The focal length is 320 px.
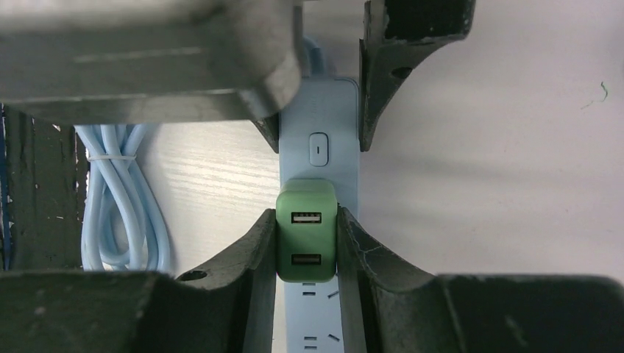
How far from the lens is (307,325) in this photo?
0.185m

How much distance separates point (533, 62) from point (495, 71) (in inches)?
0.84

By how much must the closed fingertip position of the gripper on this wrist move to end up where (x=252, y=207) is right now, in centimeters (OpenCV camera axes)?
(-3.7, 0.3, 5.9)

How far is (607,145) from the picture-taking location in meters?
0.188

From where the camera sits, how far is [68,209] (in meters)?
0.218

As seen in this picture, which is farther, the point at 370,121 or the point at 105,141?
the point at 105,141

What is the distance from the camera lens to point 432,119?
19.3 centimetres

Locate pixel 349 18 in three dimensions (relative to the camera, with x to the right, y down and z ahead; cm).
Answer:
(2.3, -9.4, 18.8)

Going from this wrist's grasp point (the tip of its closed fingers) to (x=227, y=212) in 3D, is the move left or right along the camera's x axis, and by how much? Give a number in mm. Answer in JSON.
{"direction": "left", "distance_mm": 54}

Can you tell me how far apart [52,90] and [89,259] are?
0.203 metres

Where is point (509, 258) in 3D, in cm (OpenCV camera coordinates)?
(12.7, 5.2, 20.2)

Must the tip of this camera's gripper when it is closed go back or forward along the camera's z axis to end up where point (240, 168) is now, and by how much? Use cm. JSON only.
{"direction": "forward", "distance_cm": 5.6}

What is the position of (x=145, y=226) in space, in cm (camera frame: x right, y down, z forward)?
(-10.8, 3.2, 20.7)

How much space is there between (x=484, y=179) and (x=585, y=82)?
78 millimetres

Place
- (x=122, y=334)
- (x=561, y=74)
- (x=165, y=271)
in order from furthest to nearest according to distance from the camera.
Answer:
(x=165, y=271)
(x=561, y=74)
(x=122, y=334)

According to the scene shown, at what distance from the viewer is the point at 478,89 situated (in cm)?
18.8

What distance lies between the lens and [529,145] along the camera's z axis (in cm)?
19.1

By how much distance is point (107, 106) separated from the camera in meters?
0.045

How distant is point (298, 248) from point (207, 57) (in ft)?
0.348

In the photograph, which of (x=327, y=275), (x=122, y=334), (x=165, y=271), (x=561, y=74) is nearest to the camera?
(x=122, y=334)

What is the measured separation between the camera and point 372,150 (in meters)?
0.198

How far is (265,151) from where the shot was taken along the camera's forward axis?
203 mm

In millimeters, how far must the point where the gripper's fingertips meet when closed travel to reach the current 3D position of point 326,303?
65

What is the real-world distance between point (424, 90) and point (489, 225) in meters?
0.094

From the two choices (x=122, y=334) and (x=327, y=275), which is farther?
(x=327, y=275)

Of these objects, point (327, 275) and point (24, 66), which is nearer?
point (24, 66)

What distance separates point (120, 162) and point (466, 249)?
0.737 ft
